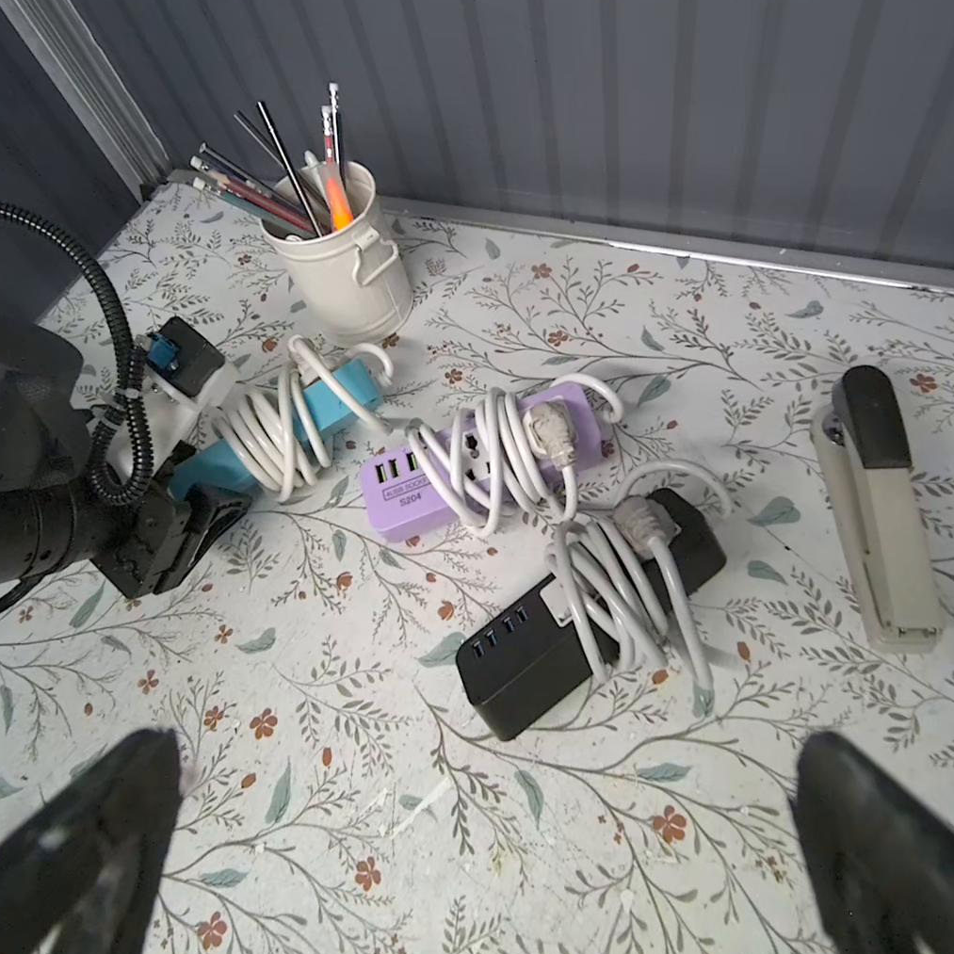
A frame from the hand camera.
Drawing a vertical divider line midway between the stapler and the blue power strip at (214, 470), which side of it is the blue power strip at (214, 470) on, right or left?
Answer: left
Would a gripper starting at the left edge of the image have more or less risk of hitting the stapler than one at the right edge?
Answer: less
If the blue power strip at (214, 470) were packed so it is in the same image column as the purple power strip at (409, 509), would that mean pushing it right?
Answer: yes
